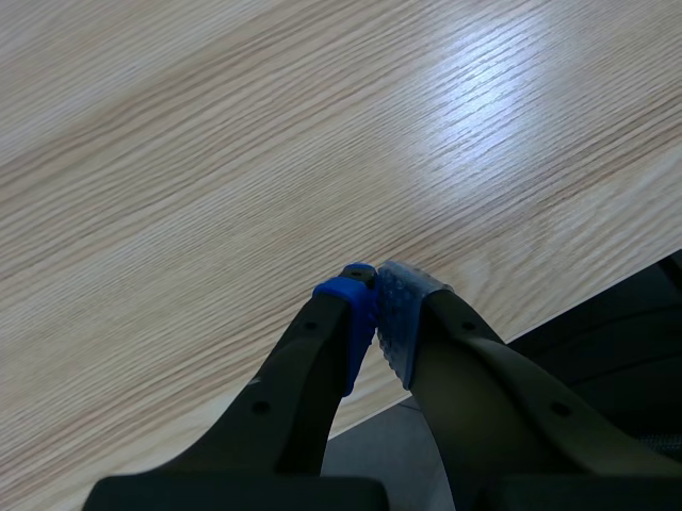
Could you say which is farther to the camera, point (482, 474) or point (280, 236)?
point (280, 236)

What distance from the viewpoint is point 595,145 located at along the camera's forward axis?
0.168 metres

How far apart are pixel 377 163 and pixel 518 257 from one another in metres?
0.071

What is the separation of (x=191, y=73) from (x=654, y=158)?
0.216 m

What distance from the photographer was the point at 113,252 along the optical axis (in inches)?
7.80

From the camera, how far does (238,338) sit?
17.6cm

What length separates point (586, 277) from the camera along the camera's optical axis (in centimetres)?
15.6

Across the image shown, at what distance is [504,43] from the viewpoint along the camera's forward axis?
0.187 meters

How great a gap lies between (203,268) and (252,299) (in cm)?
2.8

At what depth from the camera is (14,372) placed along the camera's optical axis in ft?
0.630

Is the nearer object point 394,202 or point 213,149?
point 394,202

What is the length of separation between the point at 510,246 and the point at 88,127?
219 millimetres

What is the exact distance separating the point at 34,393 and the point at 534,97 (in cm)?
25.7

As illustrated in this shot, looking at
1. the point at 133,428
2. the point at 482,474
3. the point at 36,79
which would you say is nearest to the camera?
the point at 482,474

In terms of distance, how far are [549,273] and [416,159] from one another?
0.234 feet

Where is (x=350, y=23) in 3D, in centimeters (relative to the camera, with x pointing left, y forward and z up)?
(-0.3, 20.5, 11.9)

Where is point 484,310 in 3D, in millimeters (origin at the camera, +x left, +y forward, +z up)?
(-53, 160, -18)

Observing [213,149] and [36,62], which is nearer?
[213,149]

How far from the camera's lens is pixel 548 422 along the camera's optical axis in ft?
0.195

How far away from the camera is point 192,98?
0.212 meters

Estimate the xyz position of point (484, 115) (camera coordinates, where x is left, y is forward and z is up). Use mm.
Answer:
(-60, 180, 64)

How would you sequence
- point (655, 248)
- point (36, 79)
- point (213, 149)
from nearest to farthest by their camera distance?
point (655, 248)
point (213, 149)
point (36, 79)

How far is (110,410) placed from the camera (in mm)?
179
